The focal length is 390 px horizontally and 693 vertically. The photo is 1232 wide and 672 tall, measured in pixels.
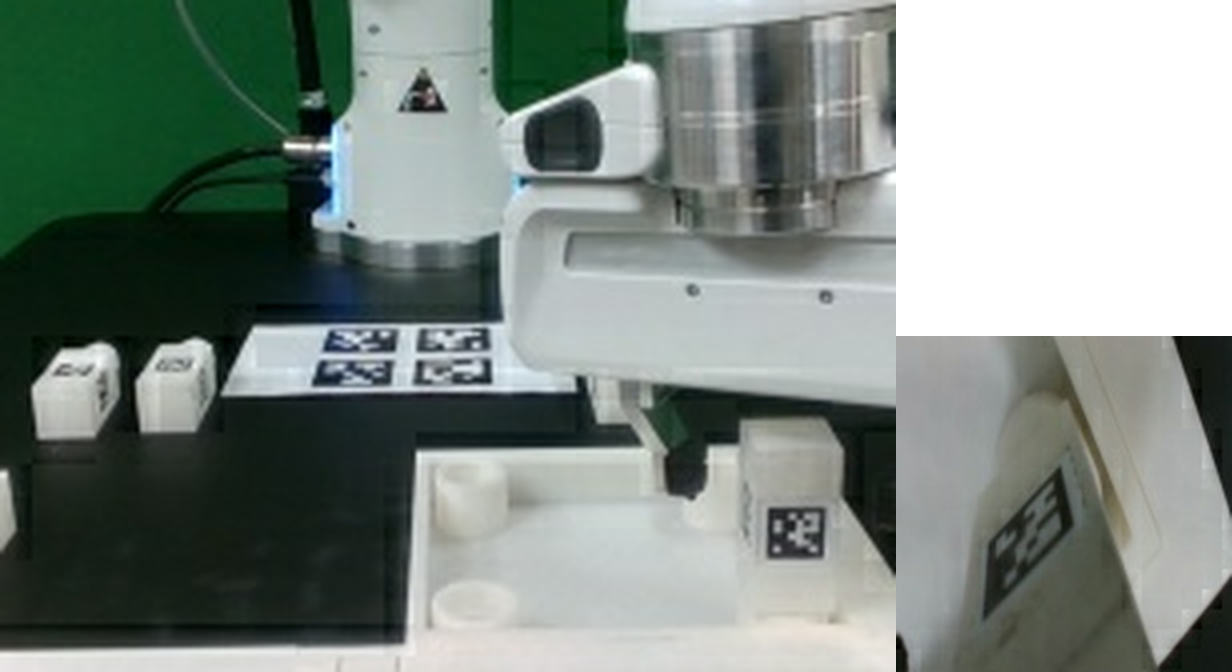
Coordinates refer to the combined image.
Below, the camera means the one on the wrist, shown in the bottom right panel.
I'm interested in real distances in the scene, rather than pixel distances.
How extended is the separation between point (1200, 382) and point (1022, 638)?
10.6cm

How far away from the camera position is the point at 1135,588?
0.408ft

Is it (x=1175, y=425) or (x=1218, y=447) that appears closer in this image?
(x=1175, y=425)

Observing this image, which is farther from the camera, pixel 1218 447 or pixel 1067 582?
pixel 1218 447

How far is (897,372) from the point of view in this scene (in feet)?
0.412

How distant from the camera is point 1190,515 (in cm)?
12.3

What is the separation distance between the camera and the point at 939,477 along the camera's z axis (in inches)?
5.32

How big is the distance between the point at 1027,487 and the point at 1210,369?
89 mm

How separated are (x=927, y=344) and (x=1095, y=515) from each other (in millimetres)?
80

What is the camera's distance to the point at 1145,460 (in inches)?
4.61

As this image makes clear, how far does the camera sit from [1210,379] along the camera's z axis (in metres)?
0.146

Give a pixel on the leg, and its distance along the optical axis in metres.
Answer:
(1037, 540), 0.078 metres

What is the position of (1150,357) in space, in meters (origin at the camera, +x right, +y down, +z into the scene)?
(0.024, -0.023, 0.111)

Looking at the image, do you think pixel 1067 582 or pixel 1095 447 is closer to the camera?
pixel 1067 582

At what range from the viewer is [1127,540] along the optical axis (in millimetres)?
121

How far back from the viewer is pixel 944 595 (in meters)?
0.144

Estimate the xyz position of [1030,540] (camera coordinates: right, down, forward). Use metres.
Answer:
(-0.007, 0.004, 0.080)
